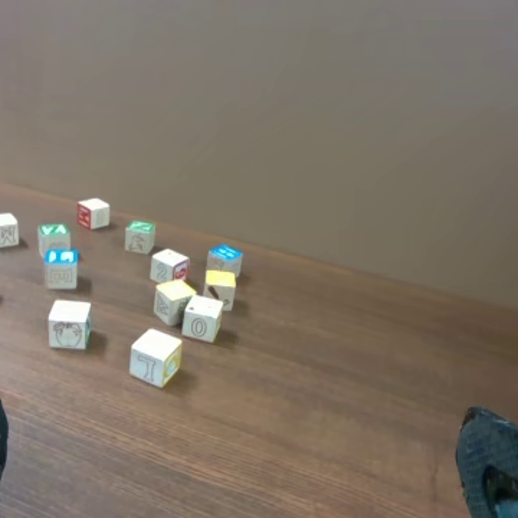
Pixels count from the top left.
### If you flipped this picture across its vertical axis, on which side of the small wooden cube at 69,315 would the cream oval-marked cube at 153,361 be: left or right?
left

### If you average the pixel positions of the cream oval-marked cube at 153,361 and the small wooden cube at 69,315, is the result to the right or left of the small wooden cube at 69,315?
right

